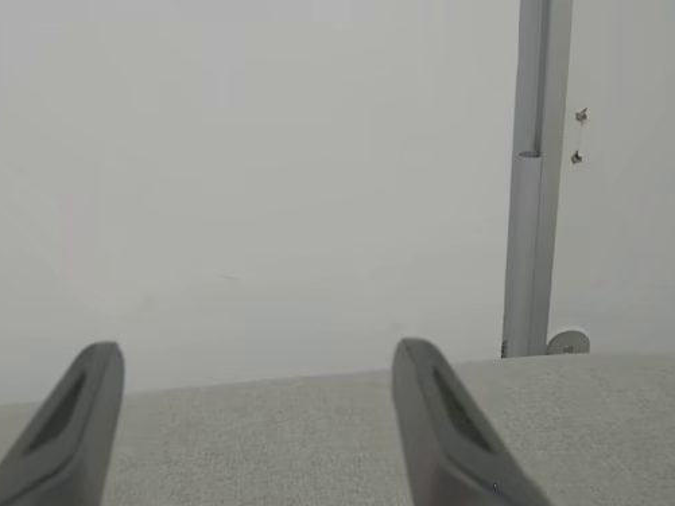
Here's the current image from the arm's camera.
<question>Depth estimate for point (274, 351), please.
a: 96.5 cm b: 148.7 cm c: 62.6 cm</question>
<answer>c</answer>
<question>Looking at this photo, would you say the thin upright pole at pixel (542, 32) is nearer to the camera than point (189, 438)?
a: No b: Yes</question>
<answer>a</answer>
<question>Find the depth of point (262, 401).
a: 43.7 cm b: 78.8 cm</question>
<answer>a</answer>
<question>What's the distance to point (356, 186) from the camera position?
a: 124.2 cm b: 58.9 cm c: 85.5 cm</question>
<answer>b</answer>
<question>Could you estimate how far point (557, 248) is from the camera?
a: 71.2 cm b: 36.2 cm</question>
<answer>a</answer>
<question>camera to point (173, 481) distance pls
a: 35.6 cm b: 58.4 cm c: 95.6 cm</question>
<answer>a</answer>
